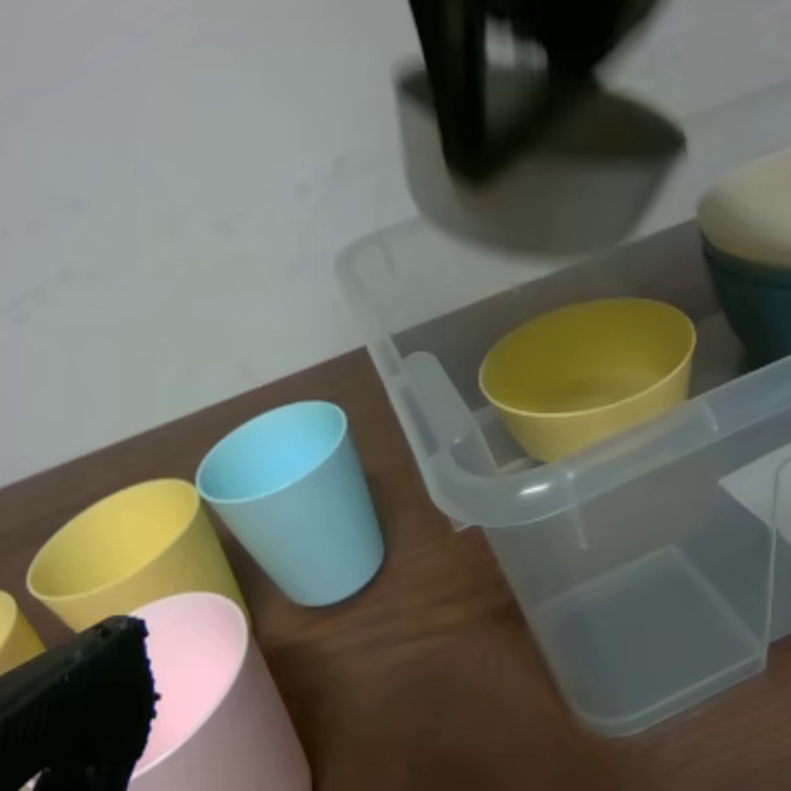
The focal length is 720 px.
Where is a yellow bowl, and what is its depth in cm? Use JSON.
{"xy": [93, 563], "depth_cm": 33.7}
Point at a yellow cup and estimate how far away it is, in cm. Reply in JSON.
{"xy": [587, 372], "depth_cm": 43.1}
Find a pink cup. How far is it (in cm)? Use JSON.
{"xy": [220, 745], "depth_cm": 21.7}
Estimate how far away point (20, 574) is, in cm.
47.0
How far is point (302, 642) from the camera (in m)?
0.347
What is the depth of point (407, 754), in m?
0.281
